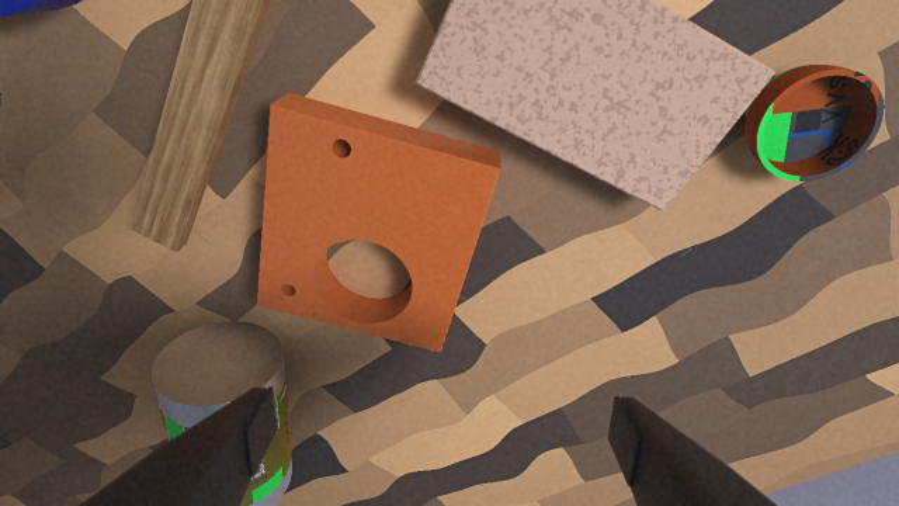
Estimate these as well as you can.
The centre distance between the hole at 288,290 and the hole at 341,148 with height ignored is 2.9 inches.
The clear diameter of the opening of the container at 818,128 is 1.4 inches.
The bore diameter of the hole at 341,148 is 0.3 inches.
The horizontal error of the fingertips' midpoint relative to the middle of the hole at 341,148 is 2.4 inches.
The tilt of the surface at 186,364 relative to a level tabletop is 90 deg.
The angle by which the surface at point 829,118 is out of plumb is 90 deg.
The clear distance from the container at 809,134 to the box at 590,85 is 0.4 inches.
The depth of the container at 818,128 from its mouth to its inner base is 0.5 inches.
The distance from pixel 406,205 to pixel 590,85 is 3.2 inches.
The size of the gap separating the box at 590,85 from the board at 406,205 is 0.6 inches.
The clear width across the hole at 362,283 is 1.7 inches.
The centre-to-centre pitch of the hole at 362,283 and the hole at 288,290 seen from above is 1.4 inches.
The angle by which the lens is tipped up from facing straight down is 31 deg.
